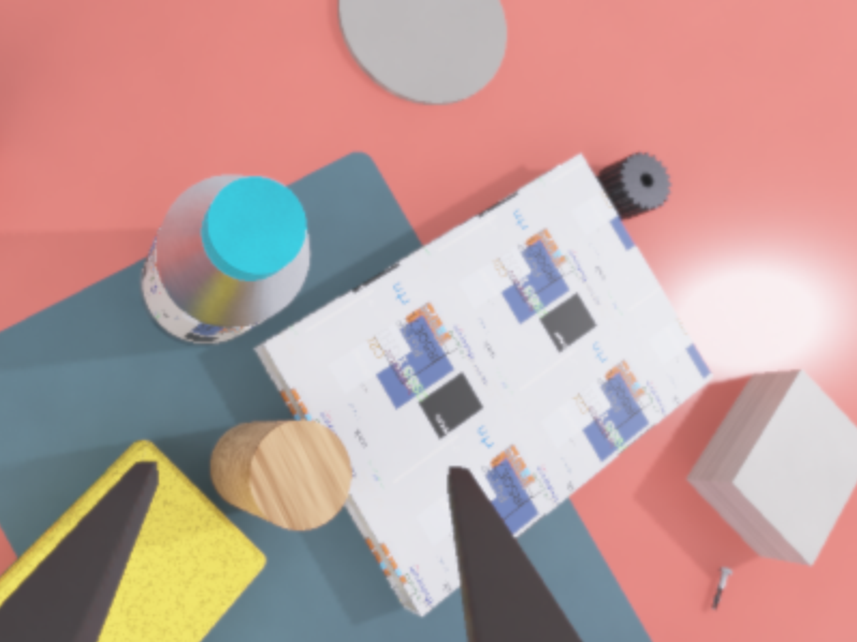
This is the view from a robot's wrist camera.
Question: lateral offset of the cylinder at (284, 471) from the gripper fingers, in cm? Positive means right.
Answer: -1.4

Question: The coaster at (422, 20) or the book — which is the hand nearer to?
Answer: book

Question: How far should I advance the hand so its fingertips are level with the sponge at (144, 617), in cm?
Answer: 8.9

Question: I need the approach-axis distance from the fingertips to the bottle. Give it in cm.
Answer: 8.8

Question: From the wrist camera, does pixel (615, 344) show up left or right of the gripper?
Answer: right

Question: Operator question: is the sponge at (144, 617) to the gripper's left in this view?
Answer: yes

